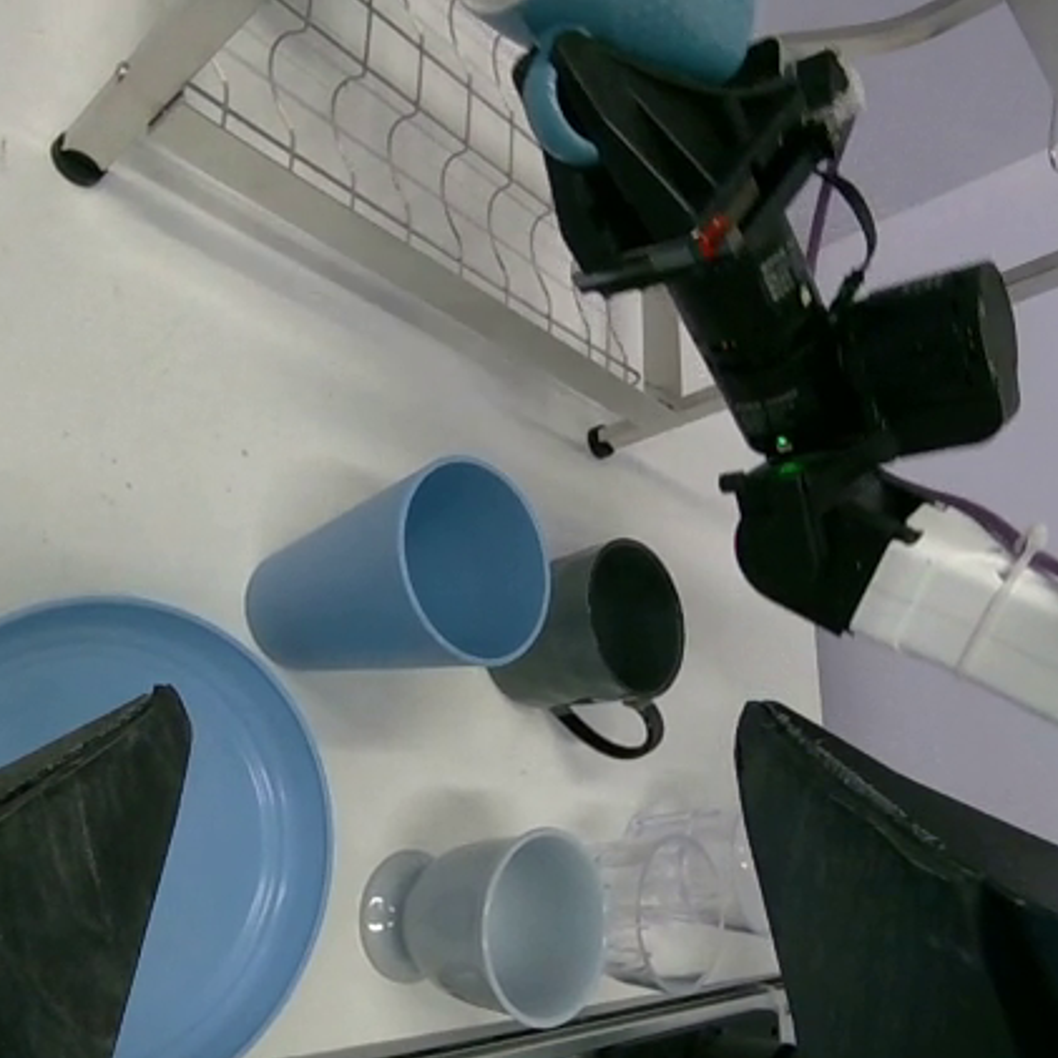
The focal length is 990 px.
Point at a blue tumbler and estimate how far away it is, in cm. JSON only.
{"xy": [433, 569], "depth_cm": 46.7}
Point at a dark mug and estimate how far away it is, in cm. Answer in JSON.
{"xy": [611, 644], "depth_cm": 56.0}
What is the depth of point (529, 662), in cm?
55.4
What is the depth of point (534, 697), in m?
0.576
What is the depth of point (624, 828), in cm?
65.2
